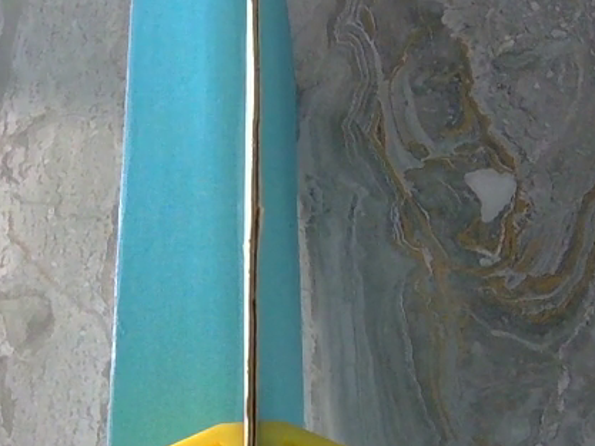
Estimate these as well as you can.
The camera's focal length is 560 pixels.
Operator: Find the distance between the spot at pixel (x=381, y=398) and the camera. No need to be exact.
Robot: 9 in
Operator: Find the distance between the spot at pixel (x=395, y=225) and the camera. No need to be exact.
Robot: 9 in
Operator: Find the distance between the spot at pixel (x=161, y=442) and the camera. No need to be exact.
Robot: 4 in
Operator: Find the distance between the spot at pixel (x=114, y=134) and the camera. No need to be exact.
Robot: 11 in
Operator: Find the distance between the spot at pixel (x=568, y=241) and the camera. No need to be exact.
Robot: 9 in
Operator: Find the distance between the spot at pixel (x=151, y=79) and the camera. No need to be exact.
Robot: 4 in
